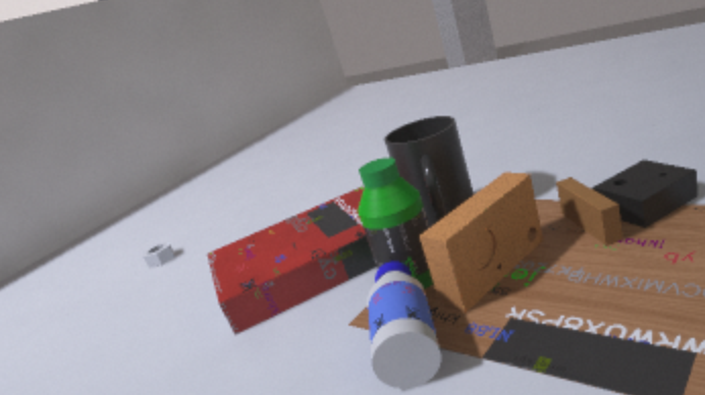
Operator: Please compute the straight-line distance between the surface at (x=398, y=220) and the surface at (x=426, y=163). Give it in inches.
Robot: 2.8
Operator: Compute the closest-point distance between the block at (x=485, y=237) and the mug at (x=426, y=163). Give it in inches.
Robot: 1.6
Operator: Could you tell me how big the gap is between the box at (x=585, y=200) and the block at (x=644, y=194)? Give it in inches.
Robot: 0.4
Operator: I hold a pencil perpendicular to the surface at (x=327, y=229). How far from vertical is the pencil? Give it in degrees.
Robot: 0
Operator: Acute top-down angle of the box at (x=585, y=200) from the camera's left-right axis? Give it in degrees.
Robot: 82
